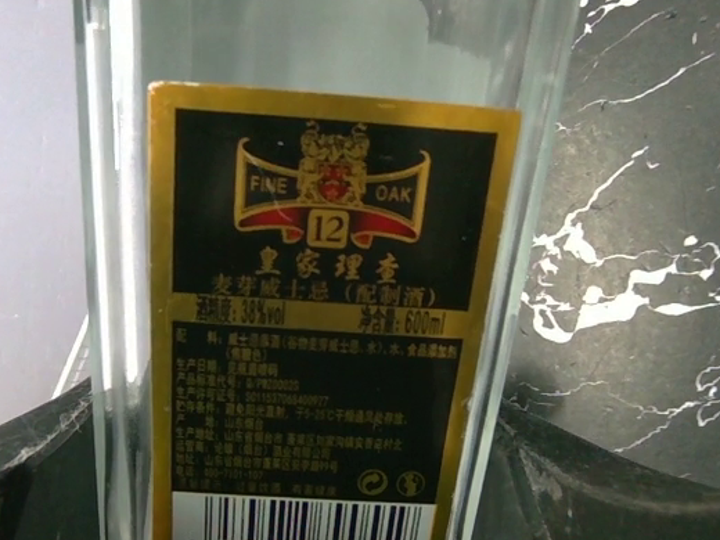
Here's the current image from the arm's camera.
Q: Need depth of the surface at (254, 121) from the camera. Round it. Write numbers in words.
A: seven centimetres
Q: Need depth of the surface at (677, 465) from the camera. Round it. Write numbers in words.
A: twenty-four centimetres
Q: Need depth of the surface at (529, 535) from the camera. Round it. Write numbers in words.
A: nine centimetres
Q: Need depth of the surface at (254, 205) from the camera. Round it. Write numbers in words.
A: eight centimetres
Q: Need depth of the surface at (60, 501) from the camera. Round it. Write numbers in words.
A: nine centimetres
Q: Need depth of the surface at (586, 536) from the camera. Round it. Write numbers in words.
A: seven centimetres
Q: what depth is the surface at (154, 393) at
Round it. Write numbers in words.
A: eight centimetres
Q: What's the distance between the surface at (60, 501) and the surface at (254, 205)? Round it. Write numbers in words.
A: six centimetres
